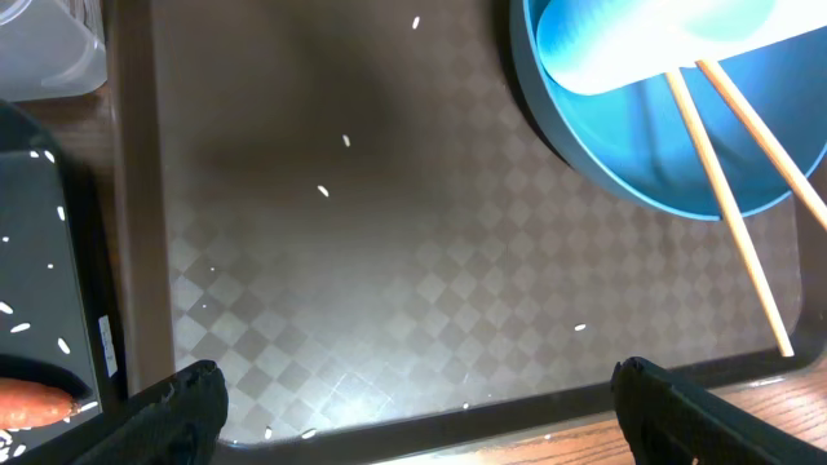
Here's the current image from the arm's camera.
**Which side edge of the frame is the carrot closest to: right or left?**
Left.

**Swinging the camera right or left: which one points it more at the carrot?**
Left.

